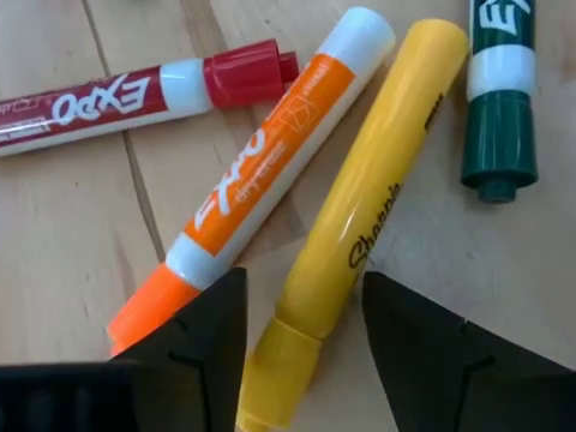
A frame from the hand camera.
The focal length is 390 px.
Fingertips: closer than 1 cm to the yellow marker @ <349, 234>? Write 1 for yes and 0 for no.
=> 0
